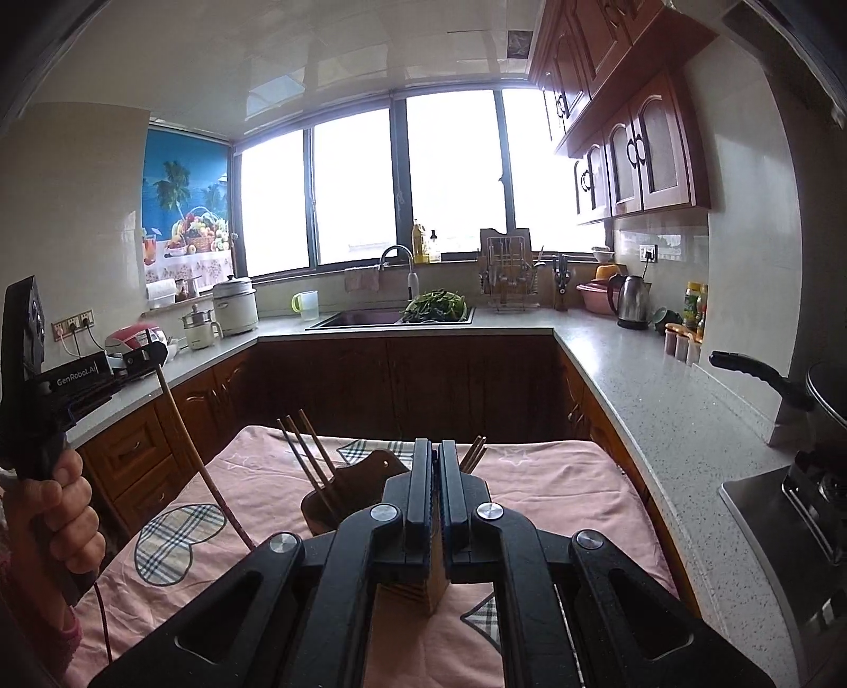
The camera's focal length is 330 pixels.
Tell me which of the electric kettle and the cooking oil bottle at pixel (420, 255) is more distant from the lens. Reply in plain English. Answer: The cooking oil bottle, I'd say.
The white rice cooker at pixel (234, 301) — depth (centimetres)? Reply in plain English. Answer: 155.1 cm from the camera.
